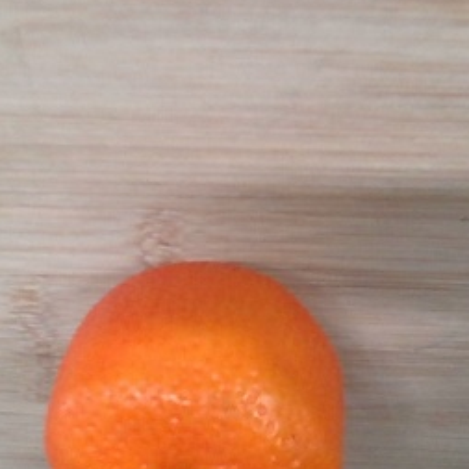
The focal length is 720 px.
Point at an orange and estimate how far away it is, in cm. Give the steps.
Pixel: (195, 421)
Edge pixels: (47, 422), (343, 422)
Size in pixels = 343 - 47 = 296 px
Physical size: about 6.2 cm
Distance = focal length * physical size / size in pixels = 720 * 6.2 / 296 = 15.1 cm
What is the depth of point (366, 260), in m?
0.18
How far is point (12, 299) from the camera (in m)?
0.19
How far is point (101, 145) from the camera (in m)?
0.17
